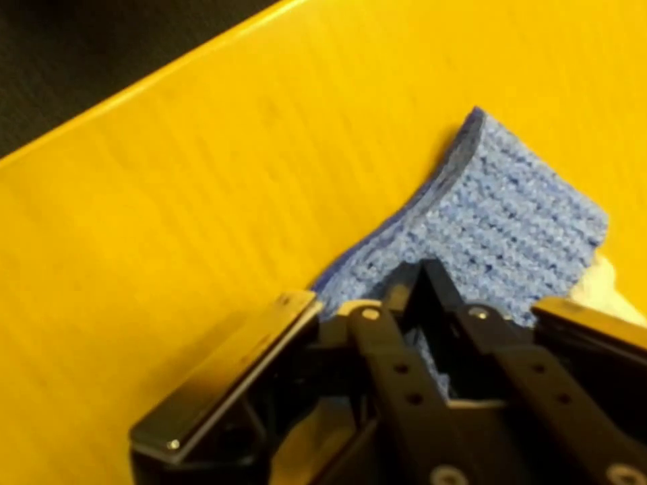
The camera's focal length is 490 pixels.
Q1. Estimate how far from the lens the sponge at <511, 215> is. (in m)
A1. 0.161 meters.

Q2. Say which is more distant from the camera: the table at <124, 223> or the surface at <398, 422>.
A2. The table at <124, 223>.

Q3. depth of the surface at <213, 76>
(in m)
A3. 0.152 meters.

